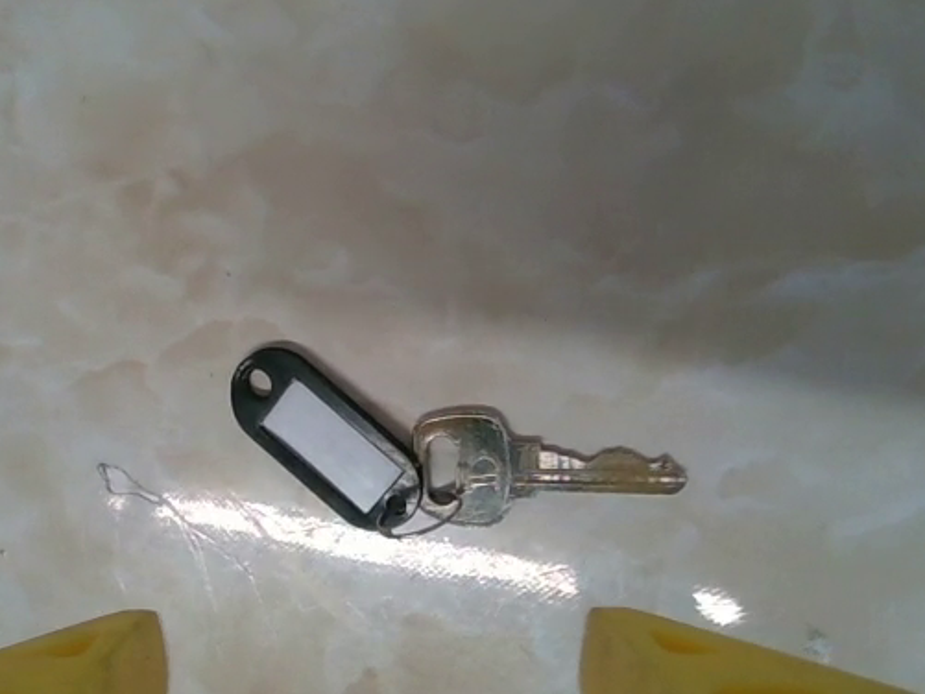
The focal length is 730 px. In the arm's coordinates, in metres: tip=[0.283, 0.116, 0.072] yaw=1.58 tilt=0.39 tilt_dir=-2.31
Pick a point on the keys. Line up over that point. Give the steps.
Keys: at (466, 467)
Spot straight below the gripper: (456, 483)
Offset right in the image: about 0.002 m
Offset up in the image: about 0.004 m
Image right, in the arm's axes = (cos(yaw), sin(yaw)) = (cos(1.58), sin(1.58)) = (-0.009, 1.000)
Image up, in the arm's axes = (-sin(yaw), cos(yaw)) = (-1.000, -0.009)
Move = offset right * image right + offset up * image up = 0.002 * (-0.009, 1.000) + 0.004 * (-1.000, -0.009) = (-0.004, 0.002) m
Goal = tip + move = (0.283, 0.116) + (-0.004, 0.002) = (0.279, 0.118) m
Distance to move = sqrt((-0.004)^2 + 0.002^2) = 0.004 m
Lined up before the move (within 0.02 m)? 0.004 < 0.02, so yes
